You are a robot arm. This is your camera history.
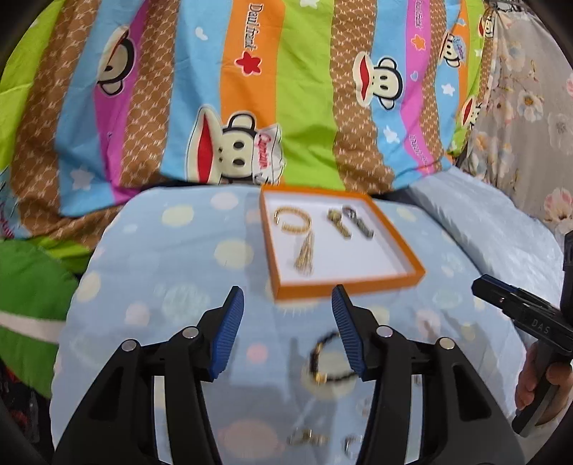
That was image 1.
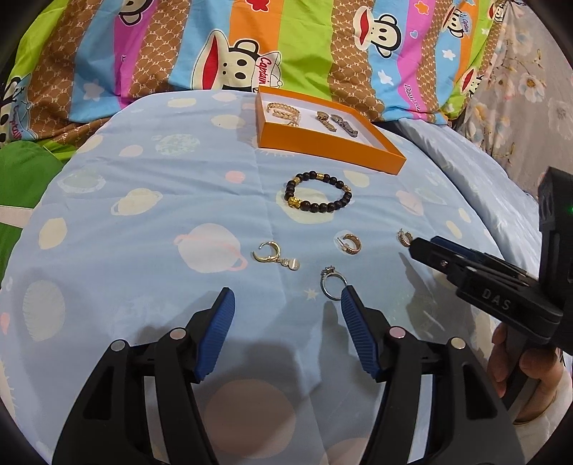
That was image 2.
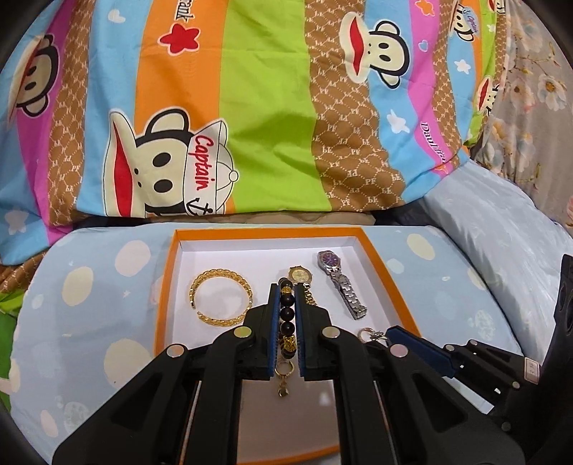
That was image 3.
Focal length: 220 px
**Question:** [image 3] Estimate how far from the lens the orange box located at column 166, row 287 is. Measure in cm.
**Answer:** 16.0 centimetres

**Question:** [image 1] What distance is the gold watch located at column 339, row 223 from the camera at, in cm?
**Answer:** 35.6 centimetres

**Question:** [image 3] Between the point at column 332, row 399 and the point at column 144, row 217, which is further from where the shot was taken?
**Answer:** The point at column 144, row 217

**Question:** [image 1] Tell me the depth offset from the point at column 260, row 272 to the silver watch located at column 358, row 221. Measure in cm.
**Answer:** 11.1 centimetres

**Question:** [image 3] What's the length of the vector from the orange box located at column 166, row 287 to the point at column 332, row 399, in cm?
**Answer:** 16.3 centimetres

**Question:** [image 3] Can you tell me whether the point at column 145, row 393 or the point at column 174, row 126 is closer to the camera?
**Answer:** The point at column 145, row 393

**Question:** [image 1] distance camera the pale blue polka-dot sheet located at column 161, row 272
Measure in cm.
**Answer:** 22.5 centimetres

